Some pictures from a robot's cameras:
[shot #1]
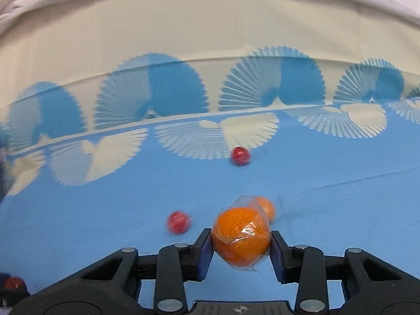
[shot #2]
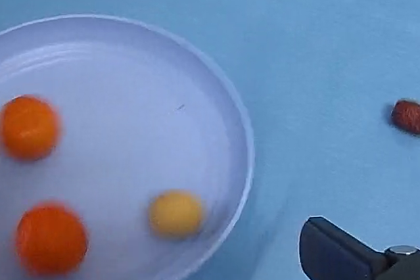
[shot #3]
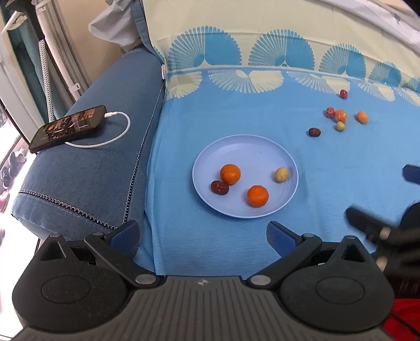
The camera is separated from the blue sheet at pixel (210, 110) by 53 cm.
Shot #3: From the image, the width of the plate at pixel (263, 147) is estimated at 20 cm.
